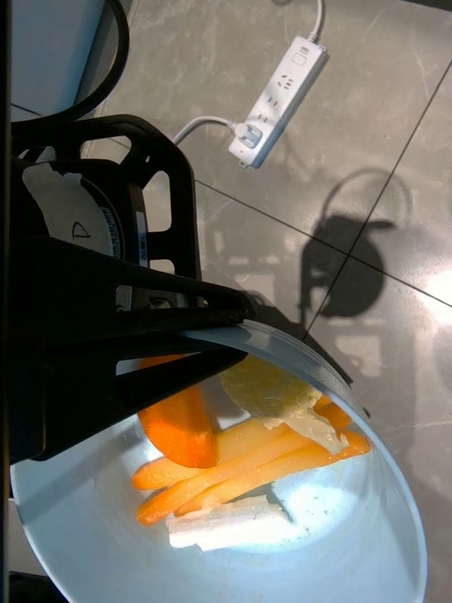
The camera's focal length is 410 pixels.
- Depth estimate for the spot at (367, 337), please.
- It's 66.3 centimeters away.
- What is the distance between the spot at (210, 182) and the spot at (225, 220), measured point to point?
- Around 7.9 centimeters, point to point.
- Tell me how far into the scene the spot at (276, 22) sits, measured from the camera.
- It's roughly 67.6 centimeters from the lens.
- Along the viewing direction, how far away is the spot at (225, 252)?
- The spot at (225, 252) sits about 75.8 centimeters away.
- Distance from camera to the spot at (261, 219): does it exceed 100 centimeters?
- No
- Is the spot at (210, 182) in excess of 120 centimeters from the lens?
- No
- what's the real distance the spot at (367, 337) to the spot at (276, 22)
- Estimated: 54.9 centimeters.
